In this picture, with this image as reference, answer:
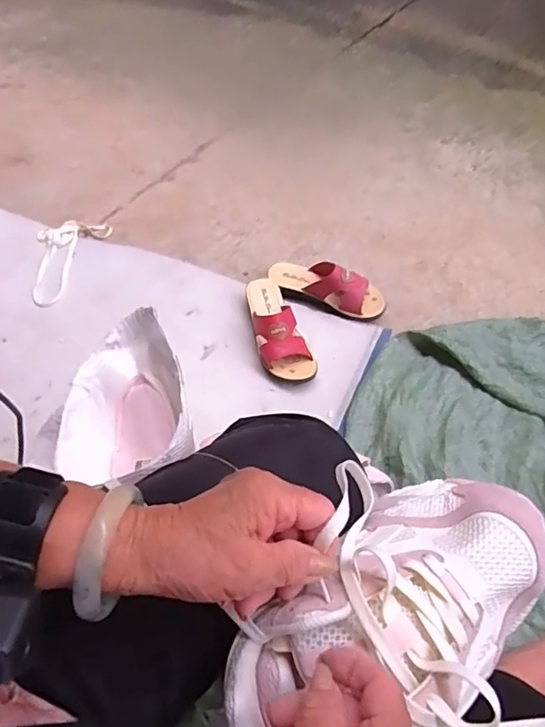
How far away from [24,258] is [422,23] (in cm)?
145.2

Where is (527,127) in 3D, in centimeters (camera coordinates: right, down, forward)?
(65.5, -60.6, 132.5)

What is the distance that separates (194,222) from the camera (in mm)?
1134

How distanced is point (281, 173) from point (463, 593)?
1121mm

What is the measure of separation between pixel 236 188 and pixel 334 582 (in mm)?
1074

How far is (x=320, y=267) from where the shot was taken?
0.99 metres

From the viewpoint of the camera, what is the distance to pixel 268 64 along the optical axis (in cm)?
156.2

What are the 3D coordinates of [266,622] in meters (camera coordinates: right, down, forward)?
(-0.004, 0.149, 0.296)

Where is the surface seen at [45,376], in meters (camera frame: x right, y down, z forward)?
(-0.414, 0.023, 0.942)

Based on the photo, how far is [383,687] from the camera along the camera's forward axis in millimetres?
237

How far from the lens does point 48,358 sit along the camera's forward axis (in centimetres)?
96.2

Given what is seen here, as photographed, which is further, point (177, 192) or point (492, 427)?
point (177, 192)

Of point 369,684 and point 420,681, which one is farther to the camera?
point 420,681

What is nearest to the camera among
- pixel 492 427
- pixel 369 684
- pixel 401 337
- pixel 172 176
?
pixel 369 684

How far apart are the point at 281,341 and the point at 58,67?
1.29 metres

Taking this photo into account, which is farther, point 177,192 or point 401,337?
point 177,192

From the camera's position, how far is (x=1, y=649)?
203 mm

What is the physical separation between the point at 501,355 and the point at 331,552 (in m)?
0.73

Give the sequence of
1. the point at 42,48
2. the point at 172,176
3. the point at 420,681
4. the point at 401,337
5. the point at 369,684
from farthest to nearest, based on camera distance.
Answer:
the point at 42,48
the point at 172,176
the point at 401,337
the point at 420,681
the point at 369,684

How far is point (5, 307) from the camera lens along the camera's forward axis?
1021 mm

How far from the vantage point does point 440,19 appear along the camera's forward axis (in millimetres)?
1673

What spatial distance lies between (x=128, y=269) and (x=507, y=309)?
75.2 centimetres

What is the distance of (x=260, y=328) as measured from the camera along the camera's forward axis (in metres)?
0.89
